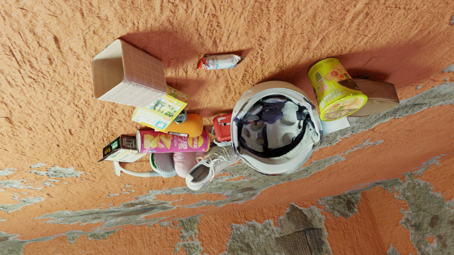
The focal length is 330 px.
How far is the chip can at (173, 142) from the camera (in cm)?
97.6
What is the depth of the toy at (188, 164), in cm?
109.6
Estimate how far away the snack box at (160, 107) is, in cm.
77.4
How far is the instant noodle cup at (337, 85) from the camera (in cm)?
77.2
